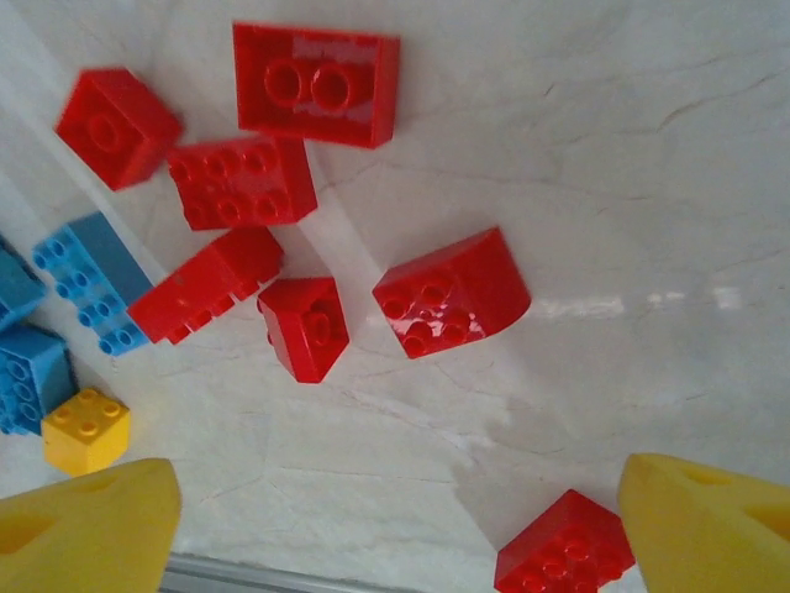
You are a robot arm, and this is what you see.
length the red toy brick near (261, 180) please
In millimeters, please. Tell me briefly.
Maybe 50 mm.
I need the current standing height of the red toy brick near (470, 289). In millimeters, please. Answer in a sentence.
It stands 23 mm high.
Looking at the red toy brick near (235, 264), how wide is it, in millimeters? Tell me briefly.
About 24 mm across.
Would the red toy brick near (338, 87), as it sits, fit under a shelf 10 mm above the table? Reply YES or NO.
NO
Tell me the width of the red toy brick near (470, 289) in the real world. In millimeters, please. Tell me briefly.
roughly 34 mm
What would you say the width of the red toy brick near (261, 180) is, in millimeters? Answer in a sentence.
I'd put it at 30 mm.
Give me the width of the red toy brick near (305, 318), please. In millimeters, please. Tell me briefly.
Close to 32 mm.
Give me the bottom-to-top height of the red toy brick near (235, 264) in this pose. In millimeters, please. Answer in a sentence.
It's 32 mm tall.
